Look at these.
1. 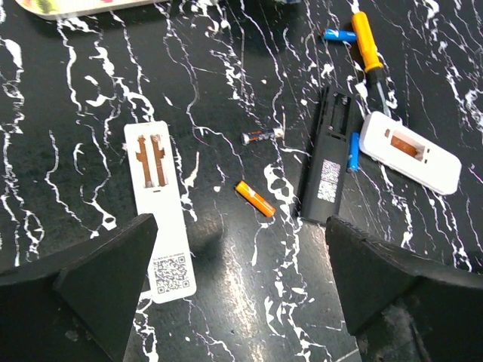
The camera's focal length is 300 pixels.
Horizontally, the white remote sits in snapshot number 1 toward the right.
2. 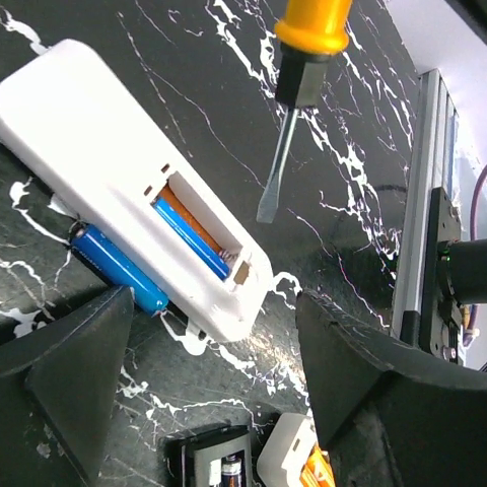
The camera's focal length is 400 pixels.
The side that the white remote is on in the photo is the left.
